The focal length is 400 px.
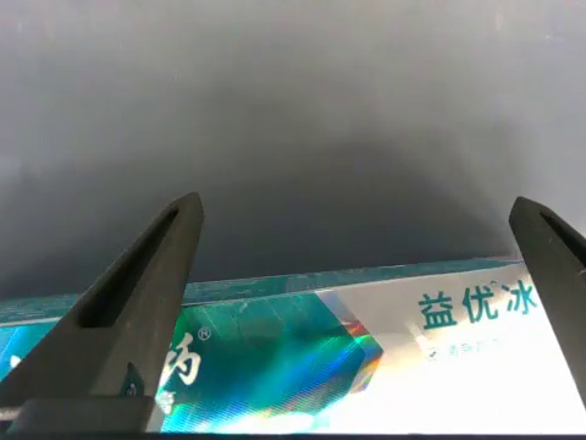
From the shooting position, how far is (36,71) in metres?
0.177

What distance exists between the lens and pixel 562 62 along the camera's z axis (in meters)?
0.190

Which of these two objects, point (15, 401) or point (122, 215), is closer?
point (15, 401)

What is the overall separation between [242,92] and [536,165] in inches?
5.35

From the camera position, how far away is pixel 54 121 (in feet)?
0.567

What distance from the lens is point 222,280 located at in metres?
0.161

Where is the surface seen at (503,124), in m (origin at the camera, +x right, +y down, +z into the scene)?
(0.098, -0.044, 0.180)

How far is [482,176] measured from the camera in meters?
0.174

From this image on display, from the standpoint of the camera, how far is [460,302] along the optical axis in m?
0.119

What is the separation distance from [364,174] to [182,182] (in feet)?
0.248

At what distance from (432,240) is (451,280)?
55 millimetres

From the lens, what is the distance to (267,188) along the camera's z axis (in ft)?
0.560

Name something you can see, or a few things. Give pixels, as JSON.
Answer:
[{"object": "box", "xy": [304, 355]}]

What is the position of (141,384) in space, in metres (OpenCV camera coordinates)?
(-0.032, 0.035, 0.090)

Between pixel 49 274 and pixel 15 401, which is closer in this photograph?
pixel 15 401

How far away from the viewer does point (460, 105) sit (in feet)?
0.596

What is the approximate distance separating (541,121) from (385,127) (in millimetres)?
76
